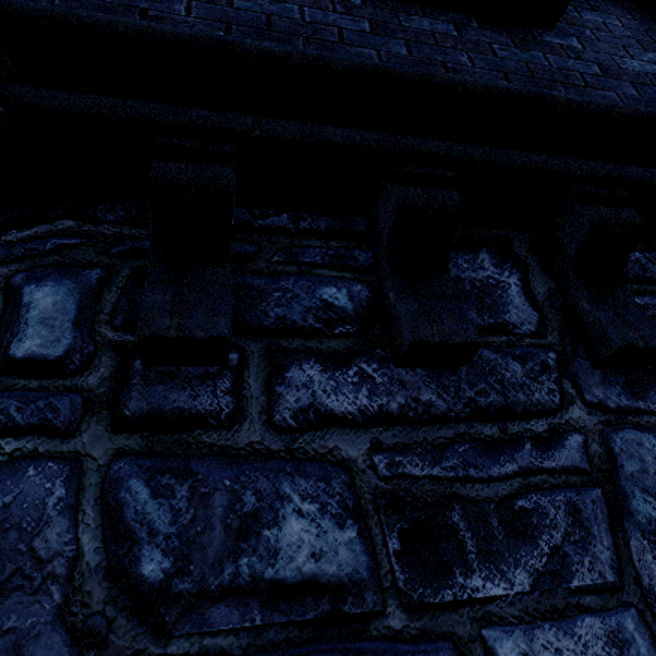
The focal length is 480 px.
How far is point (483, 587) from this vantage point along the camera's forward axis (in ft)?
5.54

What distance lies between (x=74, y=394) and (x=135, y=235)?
2.41 ft

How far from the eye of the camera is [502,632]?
64.4 inches

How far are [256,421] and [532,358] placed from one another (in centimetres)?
130

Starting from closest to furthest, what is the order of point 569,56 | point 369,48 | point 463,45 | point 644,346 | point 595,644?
point 595,644, point 644,346, point 369,48, point 463,45, point 569,56

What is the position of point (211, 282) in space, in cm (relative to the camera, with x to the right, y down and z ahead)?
(-46, -19, 188)

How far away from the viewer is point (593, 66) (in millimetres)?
2858

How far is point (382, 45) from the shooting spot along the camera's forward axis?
2.40m

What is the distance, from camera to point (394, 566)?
1652 millimetres

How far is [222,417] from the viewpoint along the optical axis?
69.1 inches

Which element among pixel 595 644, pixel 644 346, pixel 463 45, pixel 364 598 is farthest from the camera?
pixel 463 45

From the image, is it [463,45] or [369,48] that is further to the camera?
[463,45]

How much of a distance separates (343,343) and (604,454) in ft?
3.90

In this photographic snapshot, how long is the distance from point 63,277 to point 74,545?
0.98 metres

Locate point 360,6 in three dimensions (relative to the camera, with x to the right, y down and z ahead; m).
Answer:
(0.18, -1.80, 2.56)

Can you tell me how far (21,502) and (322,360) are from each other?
110cm

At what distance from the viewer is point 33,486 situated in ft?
4.96

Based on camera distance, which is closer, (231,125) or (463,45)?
(231,125)

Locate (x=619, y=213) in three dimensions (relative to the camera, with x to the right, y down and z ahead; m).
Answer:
(1.44, -0.57, 2.35)

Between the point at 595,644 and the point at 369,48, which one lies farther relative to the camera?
the point at 369,48

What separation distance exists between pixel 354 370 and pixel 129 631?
111 cm

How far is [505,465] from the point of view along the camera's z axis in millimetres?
1933

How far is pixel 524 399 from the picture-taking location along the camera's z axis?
2110 millimetres
